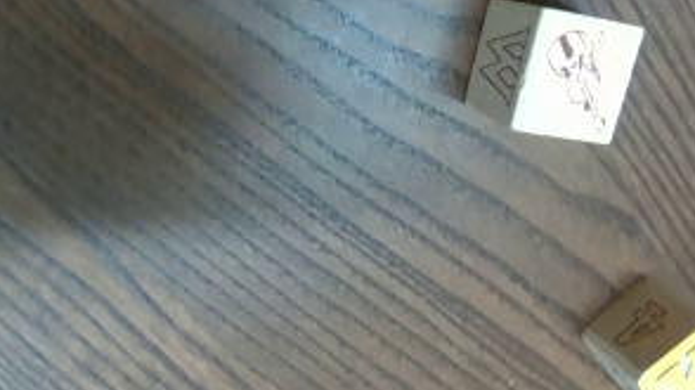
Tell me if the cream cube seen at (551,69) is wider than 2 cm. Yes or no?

yes

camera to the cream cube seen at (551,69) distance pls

190 mm

